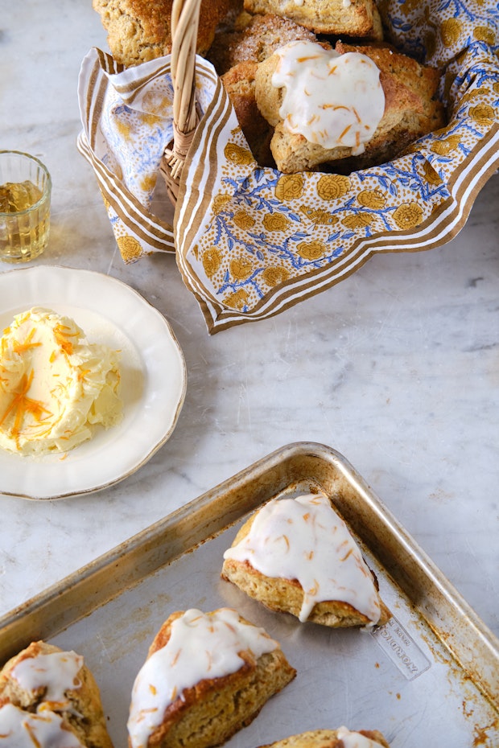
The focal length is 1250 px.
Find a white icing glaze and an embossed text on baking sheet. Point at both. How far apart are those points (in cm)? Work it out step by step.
White icing glaze: pixel (309, 553), depth ≈ 73.1 cm
Embossed text on baking sheet: pixel (401, 648), depth ≈ 74.4 cm
Offset in the image plane ≈ 8.0 cm
Depth offset = 74.4 - 73.1 = 1.3 cm
Total distance = √(offset in the image plane² + depth offset²) = √(8.0² + 1.3²) = 8.1 cm
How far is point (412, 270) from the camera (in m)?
0.912
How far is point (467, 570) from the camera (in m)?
0.797
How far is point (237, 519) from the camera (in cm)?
77.8
